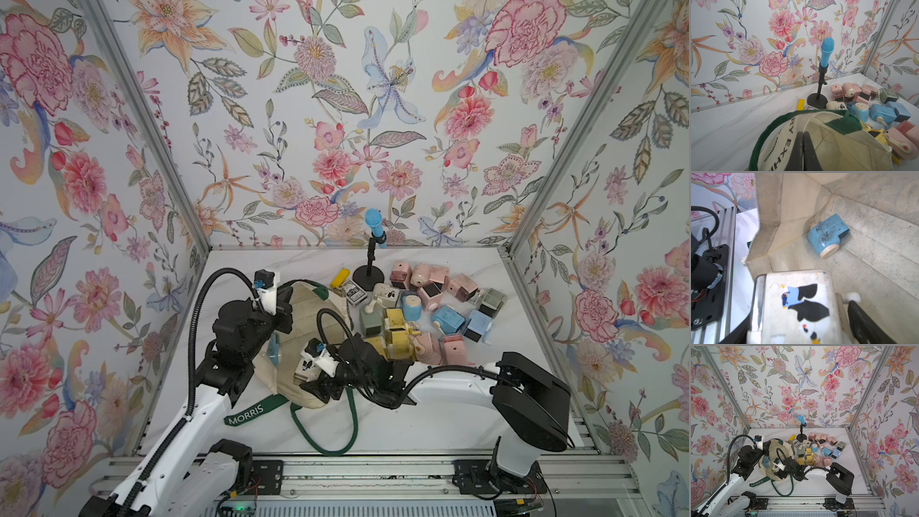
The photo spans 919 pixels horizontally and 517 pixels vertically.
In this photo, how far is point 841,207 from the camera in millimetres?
240

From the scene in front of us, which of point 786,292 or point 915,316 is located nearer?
point 786,292

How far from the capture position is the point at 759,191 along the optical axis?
0.07m

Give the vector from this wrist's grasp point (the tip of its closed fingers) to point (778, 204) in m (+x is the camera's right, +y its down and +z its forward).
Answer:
(-0.028, -0.100, 0.000)

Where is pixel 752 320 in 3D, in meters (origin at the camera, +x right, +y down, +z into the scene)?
(-0.034, 0.038, 0.064)

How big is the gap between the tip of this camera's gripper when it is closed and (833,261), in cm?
16.7

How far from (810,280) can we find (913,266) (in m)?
0.24

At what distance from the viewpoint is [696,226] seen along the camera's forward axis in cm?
36.5

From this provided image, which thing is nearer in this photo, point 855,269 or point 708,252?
point 855,269

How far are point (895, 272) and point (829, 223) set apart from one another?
0.563 ft

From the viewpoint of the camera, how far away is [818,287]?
7.1 centimetres

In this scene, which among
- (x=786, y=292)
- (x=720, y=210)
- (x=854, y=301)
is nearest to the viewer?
(x=786, y=292)

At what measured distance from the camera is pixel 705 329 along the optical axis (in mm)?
199

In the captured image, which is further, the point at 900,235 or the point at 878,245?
the point at 878,245

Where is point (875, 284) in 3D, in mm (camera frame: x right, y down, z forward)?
(152, 52, 209)

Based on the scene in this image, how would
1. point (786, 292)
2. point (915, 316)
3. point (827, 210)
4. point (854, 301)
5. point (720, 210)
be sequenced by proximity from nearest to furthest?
point (786, 292) → point (854, 301) → point (915, 316) → point (827, 210) → point (720, 210)

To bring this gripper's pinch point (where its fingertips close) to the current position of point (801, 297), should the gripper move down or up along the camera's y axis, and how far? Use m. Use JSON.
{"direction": "up", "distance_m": 0.022}

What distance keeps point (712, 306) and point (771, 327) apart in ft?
0.77

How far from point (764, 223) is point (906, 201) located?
22.9 cm

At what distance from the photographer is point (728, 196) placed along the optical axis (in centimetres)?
40.0

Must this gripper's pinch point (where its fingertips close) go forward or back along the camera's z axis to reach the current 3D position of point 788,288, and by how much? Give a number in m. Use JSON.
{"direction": "back", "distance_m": 0.026}

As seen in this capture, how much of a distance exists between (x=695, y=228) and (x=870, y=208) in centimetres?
58.3

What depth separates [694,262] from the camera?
0.18 m

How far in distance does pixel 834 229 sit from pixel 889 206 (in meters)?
0.11

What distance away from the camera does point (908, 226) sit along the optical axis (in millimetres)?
179

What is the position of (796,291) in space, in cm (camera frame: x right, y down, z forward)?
(-0.6, 2.2, 7.0)

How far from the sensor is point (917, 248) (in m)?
0.18
